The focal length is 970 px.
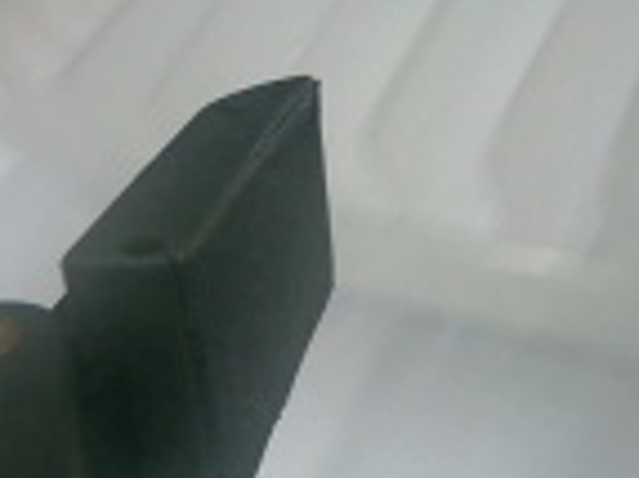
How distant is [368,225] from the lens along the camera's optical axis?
0.192 metres

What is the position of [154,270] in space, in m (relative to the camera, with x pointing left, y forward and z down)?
(0.012, 0.078, 0.002)

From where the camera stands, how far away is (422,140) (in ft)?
0.839

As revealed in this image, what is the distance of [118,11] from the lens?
25.4 cm

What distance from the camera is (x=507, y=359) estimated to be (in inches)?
8.36

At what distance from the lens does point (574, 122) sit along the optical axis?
24.2 centimetres

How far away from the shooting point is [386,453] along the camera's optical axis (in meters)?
0.213

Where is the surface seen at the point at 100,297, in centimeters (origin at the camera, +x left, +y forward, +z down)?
(1.6, 8.0, 0.4)

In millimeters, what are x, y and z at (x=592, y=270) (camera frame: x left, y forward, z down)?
(-49, 169, 6)

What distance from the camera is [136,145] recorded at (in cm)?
24.0

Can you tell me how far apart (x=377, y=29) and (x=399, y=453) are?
0.400 ft

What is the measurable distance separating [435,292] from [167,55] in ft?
0.320

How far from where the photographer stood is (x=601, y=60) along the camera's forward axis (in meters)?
0.249

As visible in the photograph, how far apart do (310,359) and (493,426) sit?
49 mm

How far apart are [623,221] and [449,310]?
0.045 meters

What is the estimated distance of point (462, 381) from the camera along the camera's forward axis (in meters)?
0.214
